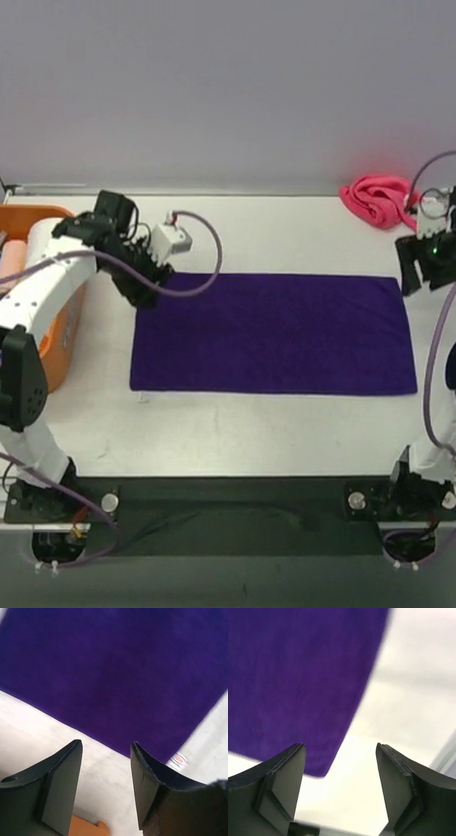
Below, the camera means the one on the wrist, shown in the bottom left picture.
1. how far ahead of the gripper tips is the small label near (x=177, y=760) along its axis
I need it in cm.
Still 6.2 centimeters.
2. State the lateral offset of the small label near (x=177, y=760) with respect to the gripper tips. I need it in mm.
109 millimeters to the right, roughly.
